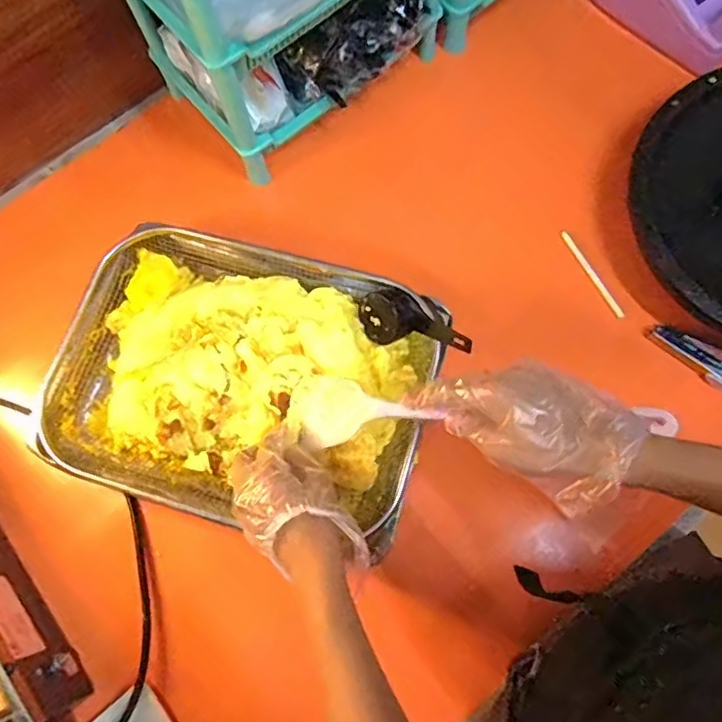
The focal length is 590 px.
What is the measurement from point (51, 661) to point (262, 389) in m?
0.30

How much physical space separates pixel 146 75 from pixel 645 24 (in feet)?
2.07

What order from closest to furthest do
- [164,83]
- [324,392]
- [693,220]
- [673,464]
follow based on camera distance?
1. [673,464]
2. [324,392]
3. [693,220]
4. [164,83]

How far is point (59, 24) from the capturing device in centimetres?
67.2

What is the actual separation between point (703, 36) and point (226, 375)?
685 mm

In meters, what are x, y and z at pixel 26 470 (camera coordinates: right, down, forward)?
(-0.389, 0.127, 0.681)

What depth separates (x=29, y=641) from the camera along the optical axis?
0.51 m

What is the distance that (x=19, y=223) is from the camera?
2.515 ft

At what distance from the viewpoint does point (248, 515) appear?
1.580ft

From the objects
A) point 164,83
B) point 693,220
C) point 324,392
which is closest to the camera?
point 324,392

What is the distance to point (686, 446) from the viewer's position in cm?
40.9

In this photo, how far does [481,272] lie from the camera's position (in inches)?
40.40

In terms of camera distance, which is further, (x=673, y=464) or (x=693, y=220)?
(x=693, y=220)

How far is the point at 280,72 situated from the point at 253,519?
0.52m

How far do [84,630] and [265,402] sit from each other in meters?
0.30

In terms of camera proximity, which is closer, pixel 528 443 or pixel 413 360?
pixel 528 443

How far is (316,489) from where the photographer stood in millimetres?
483

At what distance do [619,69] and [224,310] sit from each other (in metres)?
0.62

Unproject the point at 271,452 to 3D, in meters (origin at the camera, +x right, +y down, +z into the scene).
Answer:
(-0.078, 0.080, 0.511)

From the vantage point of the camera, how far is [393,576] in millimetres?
585

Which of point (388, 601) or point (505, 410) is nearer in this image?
point (505, 410)

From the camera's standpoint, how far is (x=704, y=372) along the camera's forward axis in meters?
0.63

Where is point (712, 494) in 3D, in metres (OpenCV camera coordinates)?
(0.240, 0.091, 0.400)
